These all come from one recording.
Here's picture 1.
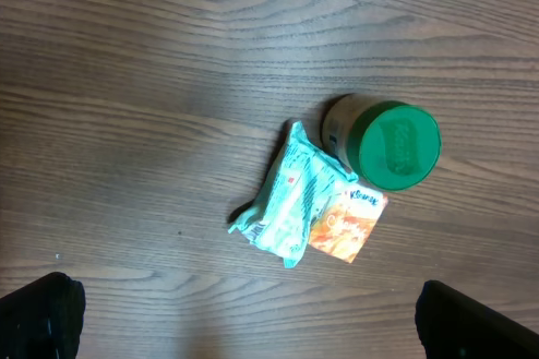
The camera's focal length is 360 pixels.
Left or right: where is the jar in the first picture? right
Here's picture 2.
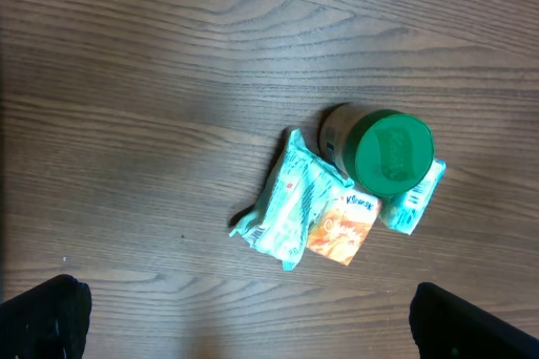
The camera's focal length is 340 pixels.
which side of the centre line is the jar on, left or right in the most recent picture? right
